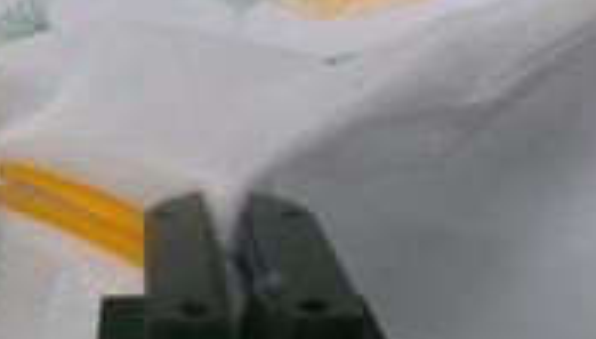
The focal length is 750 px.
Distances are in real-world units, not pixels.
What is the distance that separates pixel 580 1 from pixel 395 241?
0.251 ft

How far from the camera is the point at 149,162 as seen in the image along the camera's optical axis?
0.480 ft

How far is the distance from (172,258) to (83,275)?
0.08 metres

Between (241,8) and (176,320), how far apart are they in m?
0.21

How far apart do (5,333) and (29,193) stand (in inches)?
1.70

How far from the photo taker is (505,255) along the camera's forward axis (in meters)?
0.20

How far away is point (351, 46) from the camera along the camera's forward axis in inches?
9.93

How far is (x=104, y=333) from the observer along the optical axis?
0.09 meters

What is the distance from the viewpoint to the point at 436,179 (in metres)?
0.21

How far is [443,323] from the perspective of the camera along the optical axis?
188mm

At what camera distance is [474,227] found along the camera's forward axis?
20.4cm

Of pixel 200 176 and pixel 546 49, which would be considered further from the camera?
pixel 546 49

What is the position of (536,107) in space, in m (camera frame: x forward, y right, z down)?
(0.226, 0.065, -0.017)

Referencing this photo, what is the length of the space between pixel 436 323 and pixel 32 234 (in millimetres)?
101

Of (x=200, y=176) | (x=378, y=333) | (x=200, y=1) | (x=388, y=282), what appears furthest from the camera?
(x=200, y=1)

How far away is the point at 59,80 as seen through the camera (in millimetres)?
180

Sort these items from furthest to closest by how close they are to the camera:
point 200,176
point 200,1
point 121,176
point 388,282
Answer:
1. point 200,1
2. point 388,282
3. point 121,176
4. point 200,176

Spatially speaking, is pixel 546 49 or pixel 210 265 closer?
pixel 210 265

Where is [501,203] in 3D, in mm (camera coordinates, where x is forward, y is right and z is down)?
(207, 52, 9)

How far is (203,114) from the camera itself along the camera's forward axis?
0.527 ft

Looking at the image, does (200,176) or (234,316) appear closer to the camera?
(234,316)

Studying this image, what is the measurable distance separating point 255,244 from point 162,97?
80mm

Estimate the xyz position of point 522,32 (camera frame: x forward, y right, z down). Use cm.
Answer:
(18.9, 5.1, -3.2)
